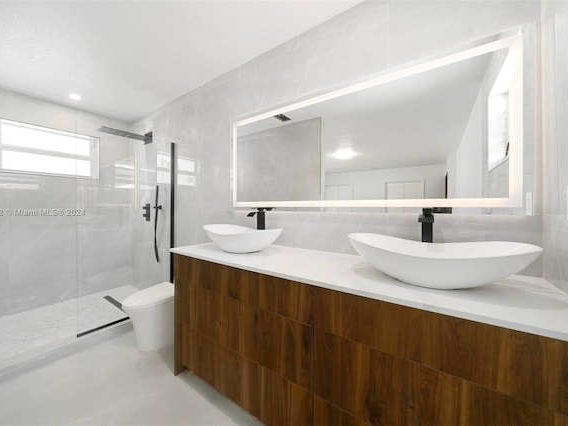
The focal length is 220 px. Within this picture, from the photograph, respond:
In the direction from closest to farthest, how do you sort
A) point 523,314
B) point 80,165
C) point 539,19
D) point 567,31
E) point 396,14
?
point 523,314, point 567,31, point 539,19, point 396,14, point 80,165

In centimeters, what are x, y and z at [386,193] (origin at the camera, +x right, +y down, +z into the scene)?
(58, -11, 129)

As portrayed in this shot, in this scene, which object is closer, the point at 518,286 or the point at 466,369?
the point at 466,369

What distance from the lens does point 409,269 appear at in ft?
2.58

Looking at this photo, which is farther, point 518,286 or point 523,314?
point 518,286

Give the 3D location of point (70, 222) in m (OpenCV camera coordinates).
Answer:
(-2.54, 0.11, 2.58)

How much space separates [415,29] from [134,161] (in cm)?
264

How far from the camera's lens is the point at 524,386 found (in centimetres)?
60

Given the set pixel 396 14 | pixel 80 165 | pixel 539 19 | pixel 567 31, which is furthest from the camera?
pixel 80 165

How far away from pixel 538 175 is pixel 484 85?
1.56 feet

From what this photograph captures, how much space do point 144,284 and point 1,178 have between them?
1779 millimetres

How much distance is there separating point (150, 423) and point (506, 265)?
70.9 inches

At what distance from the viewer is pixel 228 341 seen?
123 centimetres

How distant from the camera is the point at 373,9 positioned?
1.32 m

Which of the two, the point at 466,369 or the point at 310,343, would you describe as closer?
the point at 466,369

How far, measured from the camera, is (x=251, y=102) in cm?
186

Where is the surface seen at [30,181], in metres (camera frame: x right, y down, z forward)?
(-2.77, -0.34, 2.36)

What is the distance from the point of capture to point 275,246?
167cm

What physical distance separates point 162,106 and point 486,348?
3.36 meters

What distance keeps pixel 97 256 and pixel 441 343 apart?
303 centimetres

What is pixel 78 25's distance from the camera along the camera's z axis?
58.1 inches

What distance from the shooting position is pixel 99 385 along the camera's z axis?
1456mm

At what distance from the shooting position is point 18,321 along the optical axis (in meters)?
2.12
